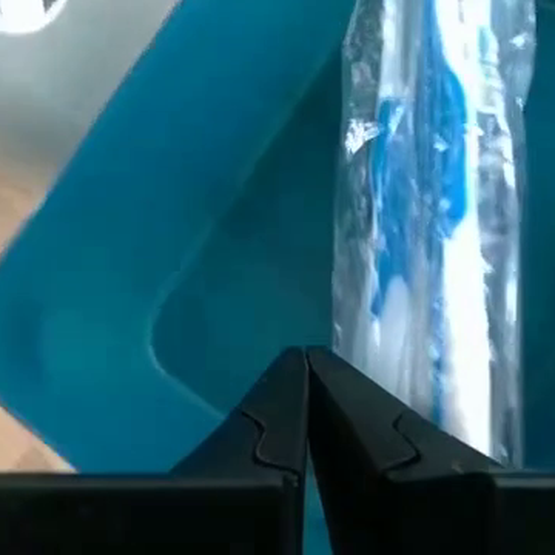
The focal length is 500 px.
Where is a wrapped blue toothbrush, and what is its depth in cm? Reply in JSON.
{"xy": [438, 384], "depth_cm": 10.8}
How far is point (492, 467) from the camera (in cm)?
6.0
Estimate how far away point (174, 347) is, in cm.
16.3
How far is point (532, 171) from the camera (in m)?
0.150
